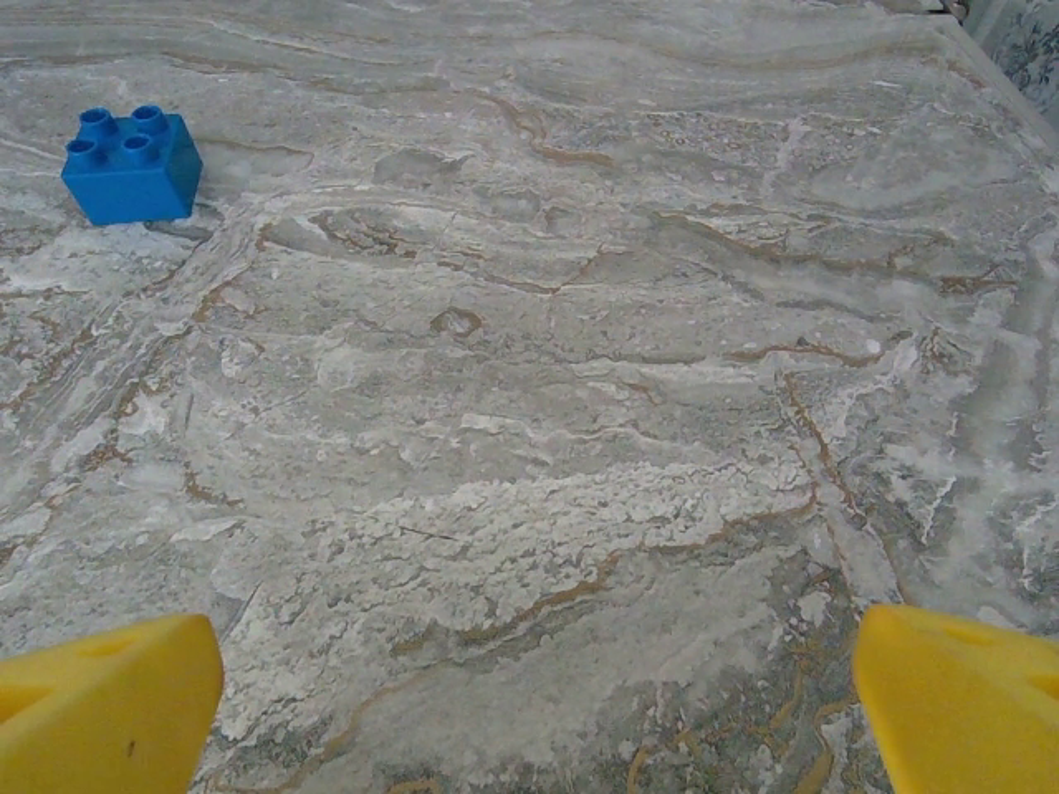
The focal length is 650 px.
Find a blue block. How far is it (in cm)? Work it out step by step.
Location: (134, 169)
Endpoints: (129, 117), (133, 221)
Span in pixels = √((133 − 129)² + (221 − 117)²) = 104 px
True span ≈ 3.5 cm
Distance from the camera = focal length × true span ÷ span in pixels = 650 × 3.5 ÷ 104 = 21.9 cm
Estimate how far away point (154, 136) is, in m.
0.210
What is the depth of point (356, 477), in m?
0.163
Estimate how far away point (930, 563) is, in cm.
15.4
